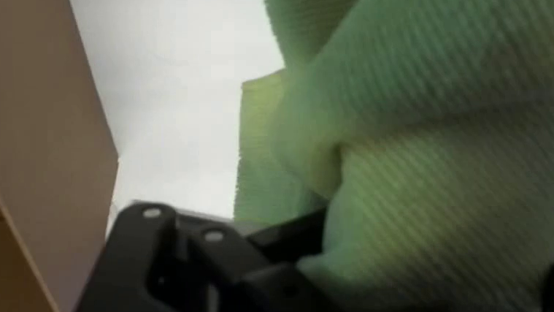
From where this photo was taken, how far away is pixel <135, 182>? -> 64.7 cm
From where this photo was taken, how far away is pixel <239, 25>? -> 54.5 cm
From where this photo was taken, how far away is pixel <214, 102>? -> 59.4 cm
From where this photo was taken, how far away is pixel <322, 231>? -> 12.7 cm
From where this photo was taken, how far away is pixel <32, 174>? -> 37.6 cm
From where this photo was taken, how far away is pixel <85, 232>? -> 47.9 cm
